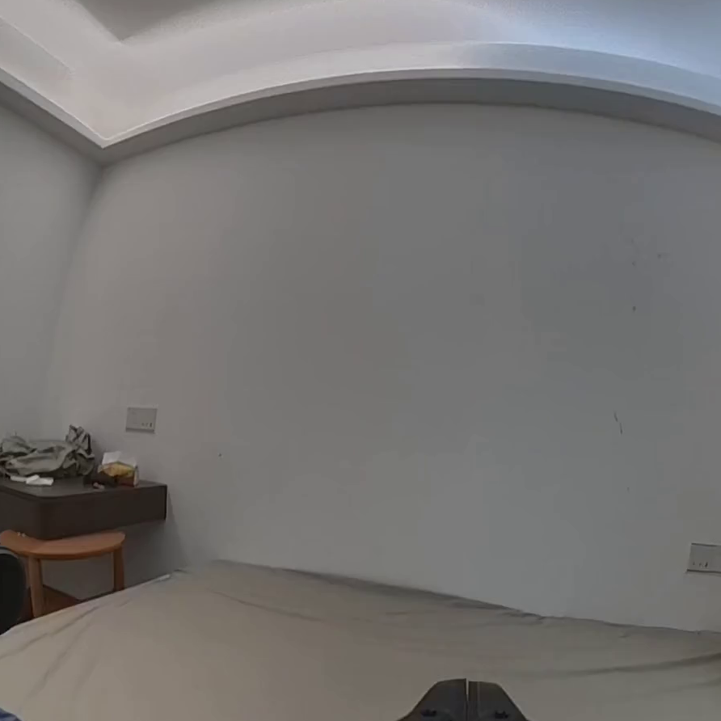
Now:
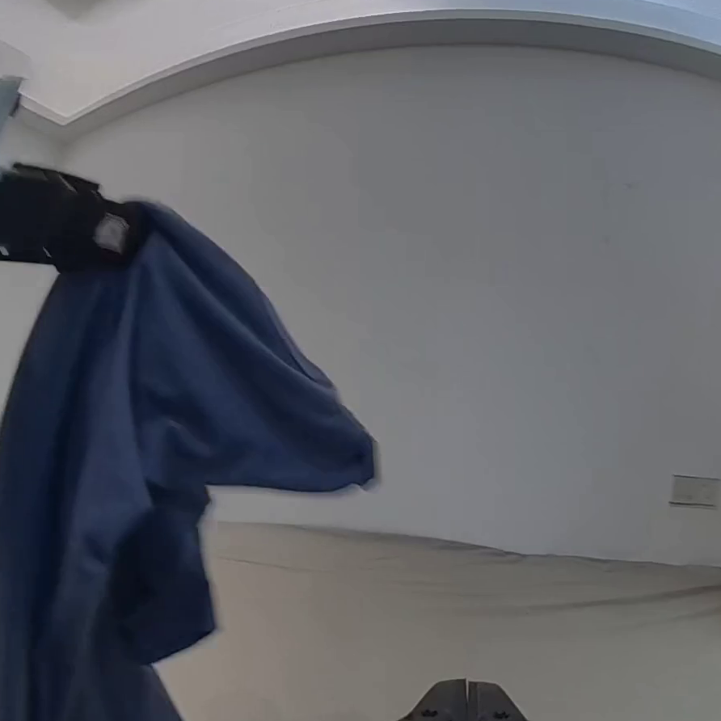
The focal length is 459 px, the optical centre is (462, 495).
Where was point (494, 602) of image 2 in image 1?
[512, 666]
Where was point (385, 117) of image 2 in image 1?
[423, 172]
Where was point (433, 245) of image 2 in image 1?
[465, 305]
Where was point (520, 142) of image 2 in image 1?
[554, 206]
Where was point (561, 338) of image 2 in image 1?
[586, 404]
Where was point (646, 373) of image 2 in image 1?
[667, 441]
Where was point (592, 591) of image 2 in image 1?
[608, 656]
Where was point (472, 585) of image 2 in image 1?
[490, 647]
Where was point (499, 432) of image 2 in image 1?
[521, 494]
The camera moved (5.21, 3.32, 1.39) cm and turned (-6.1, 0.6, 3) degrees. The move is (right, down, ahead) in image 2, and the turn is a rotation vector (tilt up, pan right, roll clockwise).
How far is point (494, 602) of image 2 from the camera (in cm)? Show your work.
In image 1: (512, 666)
Lens distortion: too large to triangulate
Depth by eye ≈ 107.6 cm
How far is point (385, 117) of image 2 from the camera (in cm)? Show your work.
In image 1: (423, 172)
Lens distortion: too large to triangulate
Depth by eye ≈ 125.5 cm
